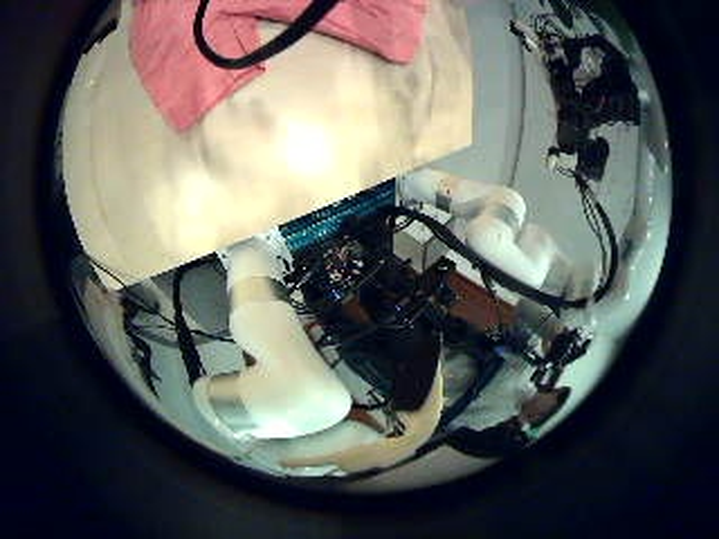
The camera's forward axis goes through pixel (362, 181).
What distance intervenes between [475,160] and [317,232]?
112.3cm

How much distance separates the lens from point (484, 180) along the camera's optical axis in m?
1.025

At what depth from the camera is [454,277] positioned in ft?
4.272

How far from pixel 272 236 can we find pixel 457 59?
2.344 feet

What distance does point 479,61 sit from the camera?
0.740 meters

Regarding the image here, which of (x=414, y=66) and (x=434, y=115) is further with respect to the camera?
(x=434, y=115)

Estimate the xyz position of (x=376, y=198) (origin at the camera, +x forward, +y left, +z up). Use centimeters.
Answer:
(46.0, -3.9, -4.6)

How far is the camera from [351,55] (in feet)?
0.829

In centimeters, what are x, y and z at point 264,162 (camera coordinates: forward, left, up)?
(23.2, 14.7, 2.9)

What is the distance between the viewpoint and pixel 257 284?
0.597 ft

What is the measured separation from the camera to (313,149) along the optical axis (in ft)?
0.893

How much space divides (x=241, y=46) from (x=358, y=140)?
247 mm

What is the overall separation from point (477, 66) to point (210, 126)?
124.7cm

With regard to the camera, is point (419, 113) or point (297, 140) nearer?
point (297, 140)

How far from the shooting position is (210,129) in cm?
17.2

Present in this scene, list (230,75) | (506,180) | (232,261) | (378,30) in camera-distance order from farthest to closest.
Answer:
(506,180), (378,30), (232,261), (230,75)

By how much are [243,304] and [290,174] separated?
19.9 centimetres

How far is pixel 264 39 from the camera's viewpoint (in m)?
0.170

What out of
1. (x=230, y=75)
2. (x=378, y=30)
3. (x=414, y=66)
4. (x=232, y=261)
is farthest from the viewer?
(x=414, y=66)

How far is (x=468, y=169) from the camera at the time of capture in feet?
3.590

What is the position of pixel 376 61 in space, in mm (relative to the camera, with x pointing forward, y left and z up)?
(283, -27, 230)

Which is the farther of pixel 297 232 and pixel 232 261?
pixel 297 232

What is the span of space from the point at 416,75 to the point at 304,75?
0.267 meters
